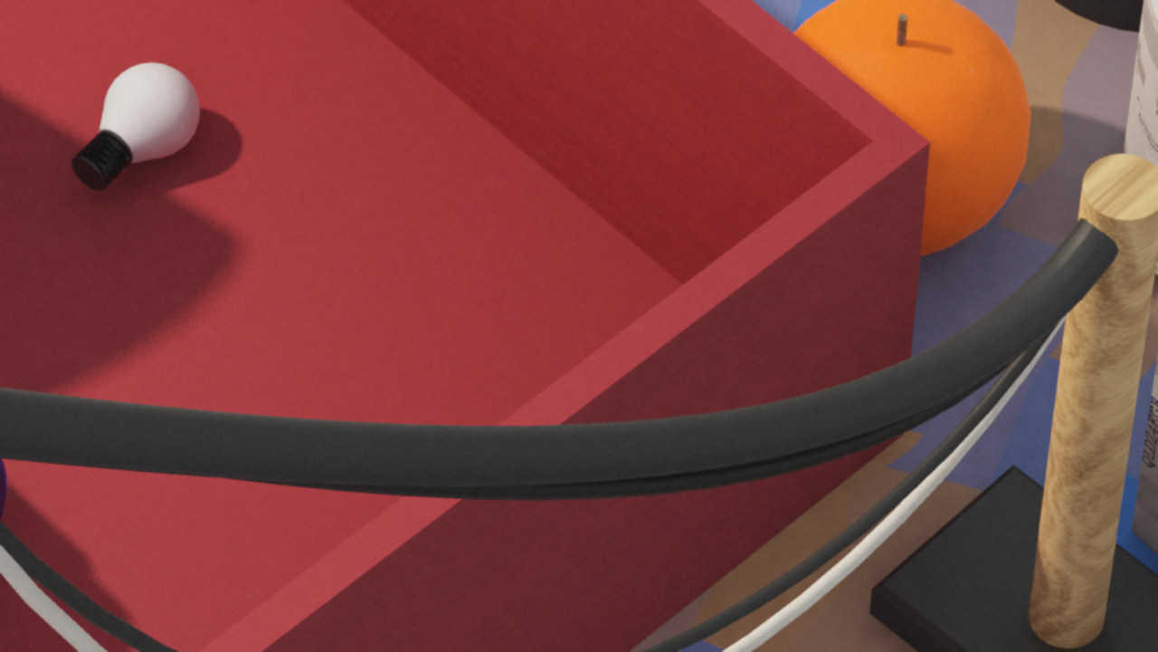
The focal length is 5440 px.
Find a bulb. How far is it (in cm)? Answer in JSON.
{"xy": [139, 123], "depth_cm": 143.7}
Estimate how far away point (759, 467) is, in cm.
115.1
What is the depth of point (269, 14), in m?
1.486
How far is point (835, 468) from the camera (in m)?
1.388
